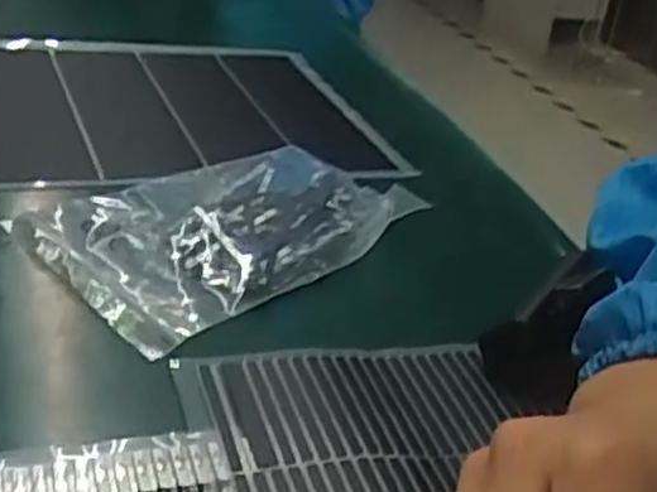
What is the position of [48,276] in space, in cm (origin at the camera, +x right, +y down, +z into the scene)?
(-12.5, 1.4, 39.6)

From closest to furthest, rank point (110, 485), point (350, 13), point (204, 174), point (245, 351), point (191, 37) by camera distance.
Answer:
point (110, 485), point (245, 351), point (204, 174), point (191, 37), point (350, 13)

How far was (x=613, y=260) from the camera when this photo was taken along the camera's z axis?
0.390m

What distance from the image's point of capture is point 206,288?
0.401 meters

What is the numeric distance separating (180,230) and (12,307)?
9.5cm

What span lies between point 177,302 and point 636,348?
19.3cm

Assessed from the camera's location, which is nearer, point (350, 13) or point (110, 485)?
point (110, 485)

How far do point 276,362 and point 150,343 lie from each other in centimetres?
5.3

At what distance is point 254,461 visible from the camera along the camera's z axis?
31.3 centimetres

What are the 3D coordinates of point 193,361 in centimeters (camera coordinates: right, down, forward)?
(-5.4, 4.7, 35.6)

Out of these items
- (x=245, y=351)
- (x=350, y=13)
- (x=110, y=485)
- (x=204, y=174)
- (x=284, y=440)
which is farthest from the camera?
(x=350, y=13)

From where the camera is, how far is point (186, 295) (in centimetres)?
38.9

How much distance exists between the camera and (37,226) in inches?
16.94

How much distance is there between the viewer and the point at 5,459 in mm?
301

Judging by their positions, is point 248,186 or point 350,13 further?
point 350,13

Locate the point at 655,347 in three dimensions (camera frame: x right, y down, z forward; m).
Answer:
(0.124, 0.039, 0.330)

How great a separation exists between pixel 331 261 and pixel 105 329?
4.56 inches

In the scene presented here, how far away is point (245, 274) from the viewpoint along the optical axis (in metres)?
0.402

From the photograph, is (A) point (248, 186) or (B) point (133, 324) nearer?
(B) point (133, 324)

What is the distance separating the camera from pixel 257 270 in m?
0.407

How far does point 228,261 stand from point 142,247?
4.8 centimetres

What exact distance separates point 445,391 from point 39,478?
168 mm

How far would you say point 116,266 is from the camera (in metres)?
0.408
